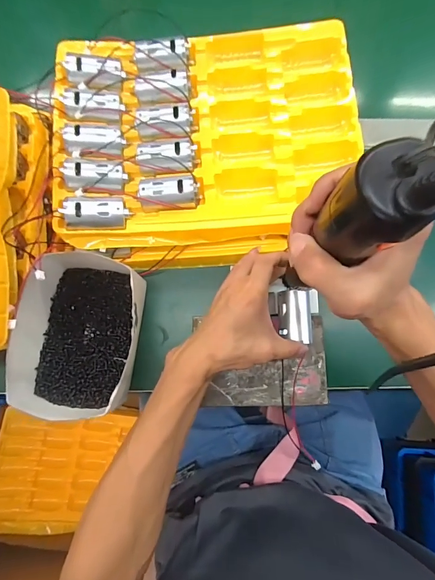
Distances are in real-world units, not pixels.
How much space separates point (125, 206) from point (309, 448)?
0.43 metres

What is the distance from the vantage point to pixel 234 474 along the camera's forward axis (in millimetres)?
458

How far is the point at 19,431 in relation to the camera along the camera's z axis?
0.78 metres

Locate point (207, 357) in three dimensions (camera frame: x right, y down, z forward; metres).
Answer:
(-0.009, 0.062, 0.306)

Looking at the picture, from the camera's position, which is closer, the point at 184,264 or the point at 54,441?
the point at 184,264

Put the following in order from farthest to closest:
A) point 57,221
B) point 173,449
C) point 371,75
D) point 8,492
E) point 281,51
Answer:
point 371,75
point 8,492
point 281,51
point 57,221
point 173,449

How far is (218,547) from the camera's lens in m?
0.35

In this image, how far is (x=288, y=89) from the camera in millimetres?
380

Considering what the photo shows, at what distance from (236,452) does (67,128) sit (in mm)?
470

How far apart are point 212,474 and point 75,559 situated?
0.22 m

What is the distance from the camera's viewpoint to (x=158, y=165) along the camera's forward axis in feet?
1.16

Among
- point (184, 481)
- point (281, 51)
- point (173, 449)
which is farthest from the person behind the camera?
point (184, 481)

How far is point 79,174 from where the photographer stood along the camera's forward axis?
1.118 feet

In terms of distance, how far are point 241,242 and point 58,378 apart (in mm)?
247

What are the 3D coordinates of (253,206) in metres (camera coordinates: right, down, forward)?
(0.039, -0.091, 0.364)

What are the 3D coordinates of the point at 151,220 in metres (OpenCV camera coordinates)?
(-0.071, -0.074, 0.358)

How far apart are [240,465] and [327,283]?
38.6 centimetres

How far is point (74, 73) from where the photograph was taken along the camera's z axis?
0.36 metres

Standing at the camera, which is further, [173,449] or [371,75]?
[371,75]

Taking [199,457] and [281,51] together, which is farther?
[199,457]

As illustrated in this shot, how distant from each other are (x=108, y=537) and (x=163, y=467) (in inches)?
2.59

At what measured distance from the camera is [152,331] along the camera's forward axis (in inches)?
15.24

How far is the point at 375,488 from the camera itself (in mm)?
471
